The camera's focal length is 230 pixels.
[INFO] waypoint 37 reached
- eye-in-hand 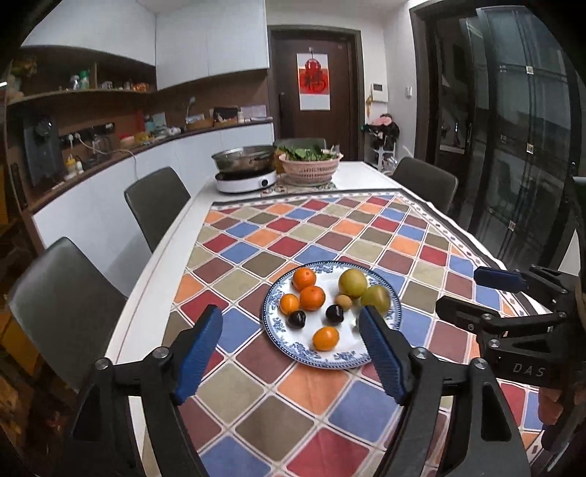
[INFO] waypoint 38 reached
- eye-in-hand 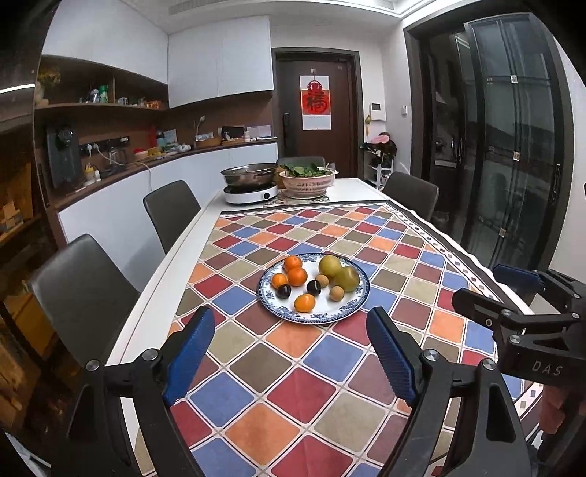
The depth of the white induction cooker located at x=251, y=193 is 0.899 m.
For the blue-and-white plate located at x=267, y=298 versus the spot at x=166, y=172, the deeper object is the spot at x=166, y=172.
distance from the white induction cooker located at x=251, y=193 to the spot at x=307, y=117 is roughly 1.818 m
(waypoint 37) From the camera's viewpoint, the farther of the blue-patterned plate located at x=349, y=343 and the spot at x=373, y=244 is the spot at x=373, y=244.
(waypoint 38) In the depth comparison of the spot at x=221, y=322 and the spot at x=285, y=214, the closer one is the spot at x=221, y=322.
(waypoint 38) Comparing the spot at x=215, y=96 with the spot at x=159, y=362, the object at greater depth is the spot at x=215, y=96.
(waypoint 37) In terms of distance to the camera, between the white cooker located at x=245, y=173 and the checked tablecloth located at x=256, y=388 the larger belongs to the white cooker.
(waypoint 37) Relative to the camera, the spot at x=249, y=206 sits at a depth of 0.703 m.
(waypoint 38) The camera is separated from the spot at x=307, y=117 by 2.191 m.
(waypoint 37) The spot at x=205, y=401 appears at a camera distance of 0.221 m.
